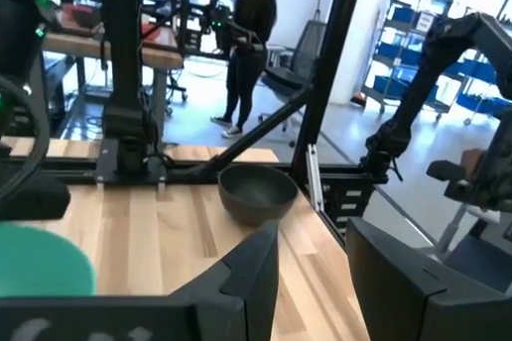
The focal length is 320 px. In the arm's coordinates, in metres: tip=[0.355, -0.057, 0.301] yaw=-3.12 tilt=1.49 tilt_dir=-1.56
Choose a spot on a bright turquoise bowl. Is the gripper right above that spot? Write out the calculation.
Bright turquoise bowl: pixel (22, 262)
Going straight down, the gripper lands: below the image
Error right in the image: about -0.182 m
Error up in the image: about 0.097 m
Image right, in the arm's axes = (cos(yaw), sin(yaw)) = (cos(-3.12), sin(-3.12)) = (-1.000, -0.022)
Image up, in the arm's axes = (-sin(yaw), cos(yaw)) = (0.022, -1.000)
Move = error right * image right + error up * image up = -0.182 * (-1.000, -0.022) + 0.097 * (0.022, -1.000) = (0.184, -0.093) m
Goal = tip + move = (0.355, -0.057) + (0.184, -0.093) = (0.539, -0.150) m
Distance to move = sqrt(0.184^2 + (-0.093)^2) = 0.206 m
Lined up (within 0.02 m)? 0.206 >= 0.02, so no
